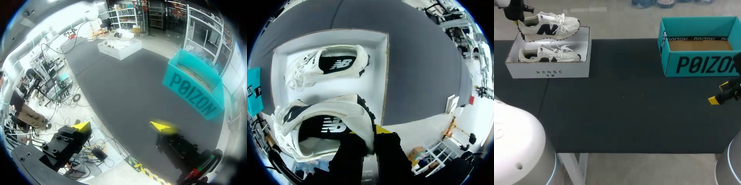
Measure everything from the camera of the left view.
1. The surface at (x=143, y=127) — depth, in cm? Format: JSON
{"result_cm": 34.0}
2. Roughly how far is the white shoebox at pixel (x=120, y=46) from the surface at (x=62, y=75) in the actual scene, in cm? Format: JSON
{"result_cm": 207.7}
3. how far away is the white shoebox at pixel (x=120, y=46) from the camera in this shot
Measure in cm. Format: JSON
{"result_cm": 68.2}
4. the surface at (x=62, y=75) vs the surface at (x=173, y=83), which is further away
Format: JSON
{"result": "surface at (x=62, y=75)"}
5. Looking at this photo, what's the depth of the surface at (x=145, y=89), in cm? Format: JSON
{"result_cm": 45.0}
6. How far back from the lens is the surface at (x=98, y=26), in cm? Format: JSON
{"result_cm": 351.9}
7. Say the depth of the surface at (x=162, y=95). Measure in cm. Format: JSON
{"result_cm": 40.8}
